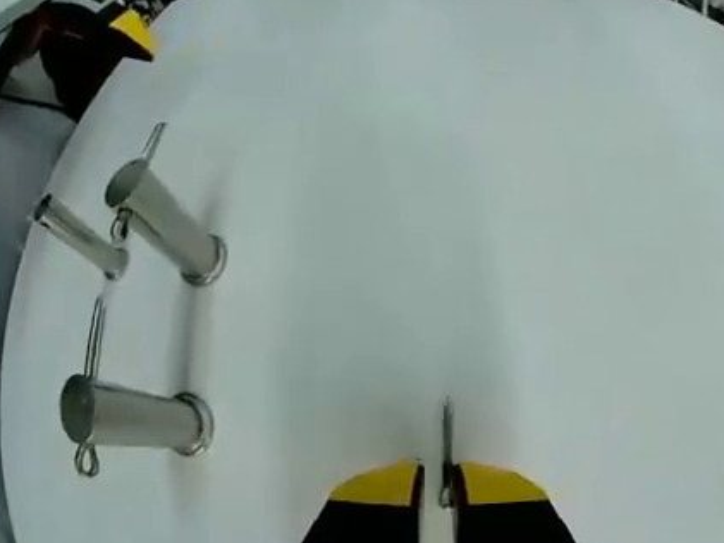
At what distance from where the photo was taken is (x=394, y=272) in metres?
0.145

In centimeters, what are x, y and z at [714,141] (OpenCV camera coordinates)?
(25.4, -10.9, 16.3)

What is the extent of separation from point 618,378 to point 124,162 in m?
0.306

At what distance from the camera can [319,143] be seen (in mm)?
181

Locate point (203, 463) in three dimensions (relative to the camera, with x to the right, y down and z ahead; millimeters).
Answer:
(-66, 73, 122)

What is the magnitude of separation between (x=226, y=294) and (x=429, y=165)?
0.357 feet

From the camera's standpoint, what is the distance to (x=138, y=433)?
0.302ft

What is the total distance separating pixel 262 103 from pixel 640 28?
1.255ft

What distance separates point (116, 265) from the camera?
16.5cm

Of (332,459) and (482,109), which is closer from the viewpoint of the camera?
(332,459)

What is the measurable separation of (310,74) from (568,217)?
17.7 centimetres

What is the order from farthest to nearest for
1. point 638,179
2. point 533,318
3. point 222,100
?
point 222,100
point 638,179
point 533,318

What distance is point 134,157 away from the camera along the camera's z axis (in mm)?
205

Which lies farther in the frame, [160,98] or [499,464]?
[160,98]

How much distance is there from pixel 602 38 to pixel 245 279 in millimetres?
336

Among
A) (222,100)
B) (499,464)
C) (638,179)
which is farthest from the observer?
(222,100)

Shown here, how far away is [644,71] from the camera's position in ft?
0.653

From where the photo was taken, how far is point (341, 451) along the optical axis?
11.9 cm

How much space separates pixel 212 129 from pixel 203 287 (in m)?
0.107

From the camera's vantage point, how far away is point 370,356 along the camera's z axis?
13.2cm

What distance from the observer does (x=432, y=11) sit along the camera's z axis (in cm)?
24.2

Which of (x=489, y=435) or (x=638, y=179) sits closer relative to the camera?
(x=489, y=435)

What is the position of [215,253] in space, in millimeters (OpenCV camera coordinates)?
(-66, -9, 155)
